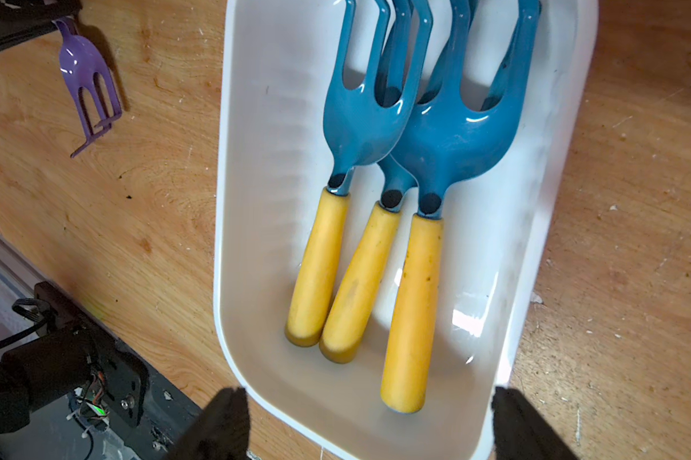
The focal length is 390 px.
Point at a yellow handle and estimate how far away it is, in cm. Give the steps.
Position in the image: (417, 296)
Edges: (400, 411), (428, 219)
Span in the image = sqrt((428 - 400)^2 + (411 - 219)^2) = 194 px
True span ≈ 9.9 cm
Depth = focal length * true span / span in the image = 390 * 9.9 / 194 = 19.9 cm
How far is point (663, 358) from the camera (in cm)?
18.7
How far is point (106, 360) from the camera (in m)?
0.41
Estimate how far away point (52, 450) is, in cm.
52.0
